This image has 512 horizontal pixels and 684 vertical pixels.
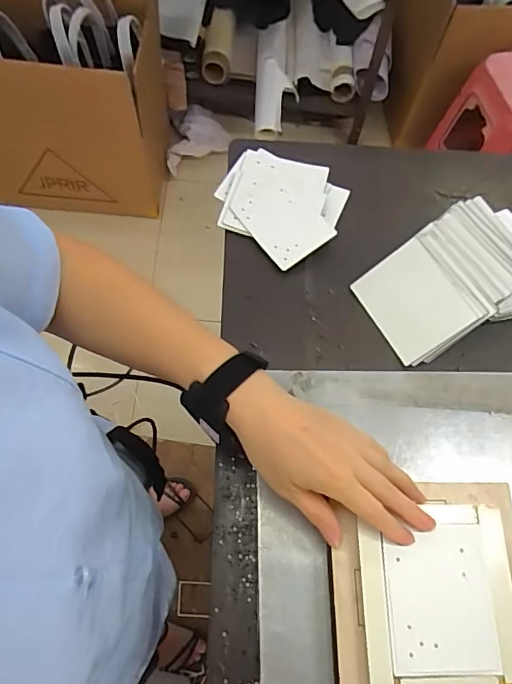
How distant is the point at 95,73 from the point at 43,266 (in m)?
1.177

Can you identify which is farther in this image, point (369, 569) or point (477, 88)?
point (477, 88)

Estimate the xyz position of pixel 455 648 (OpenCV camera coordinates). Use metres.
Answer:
(0.149, 0.229, 0.335)

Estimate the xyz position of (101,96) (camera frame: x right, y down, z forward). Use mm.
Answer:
(-419, -654, 1384)

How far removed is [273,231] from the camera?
555 millimetres

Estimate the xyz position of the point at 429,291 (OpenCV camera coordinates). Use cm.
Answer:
(17.9, -4.8, 50.1)

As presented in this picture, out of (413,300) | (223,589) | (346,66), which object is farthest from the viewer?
(346,66)

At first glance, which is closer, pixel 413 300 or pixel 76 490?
pixel 76 490

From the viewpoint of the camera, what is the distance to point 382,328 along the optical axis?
0.515 meters

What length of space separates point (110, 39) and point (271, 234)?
1.252m

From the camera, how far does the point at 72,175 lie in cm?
164.2

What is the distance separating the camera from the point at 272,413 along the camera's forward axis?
36.1cm

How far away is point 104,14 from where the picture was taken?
1460mm

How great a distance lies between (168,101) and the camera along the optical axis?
1.817 metres

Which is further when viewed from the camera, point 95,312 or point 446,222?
point 446,222

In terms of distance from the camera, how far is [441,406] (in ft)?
1.494

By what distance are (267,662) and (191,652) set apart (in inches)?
36.35

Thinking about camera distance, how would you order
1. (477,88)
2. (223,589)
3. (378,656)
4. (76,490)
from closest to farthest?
(76,490), (378,656), (223,589), (477,88)

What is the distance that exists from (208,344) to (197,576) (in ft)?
3.346

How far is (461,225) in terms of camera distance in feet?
1.725

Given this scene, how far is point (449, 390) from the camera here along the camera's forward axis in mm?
460

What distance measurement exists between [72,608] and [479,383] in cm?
39.8

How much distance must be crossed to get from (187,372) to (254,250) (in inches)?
8.49
